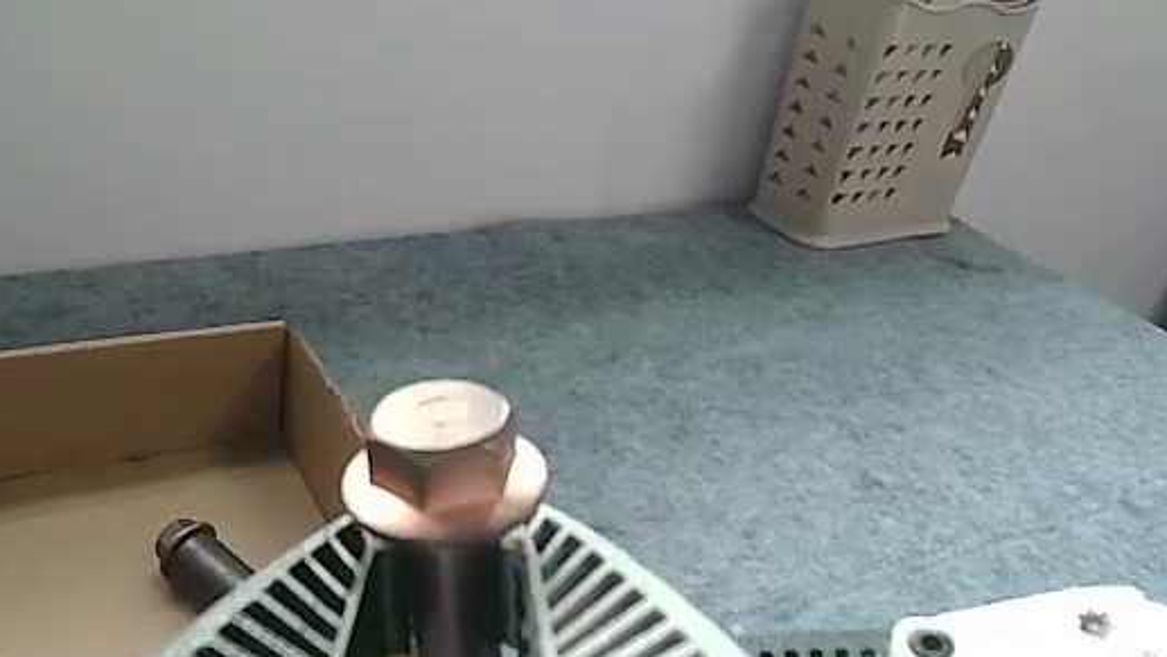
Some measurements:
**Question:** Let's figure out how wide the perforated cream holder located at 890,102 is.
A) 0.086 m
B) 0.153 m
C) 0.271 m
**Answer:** B)

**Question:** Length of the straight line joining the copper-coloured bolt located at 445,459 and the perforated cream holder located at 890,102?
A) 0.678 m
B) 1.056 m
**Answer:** A)

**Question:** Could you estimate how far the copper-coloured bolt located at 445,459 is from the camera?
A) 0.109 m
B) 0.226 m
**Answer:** A)

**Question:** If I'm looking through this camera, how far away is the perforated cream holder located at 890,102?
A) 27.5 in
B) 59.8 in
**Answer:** A)

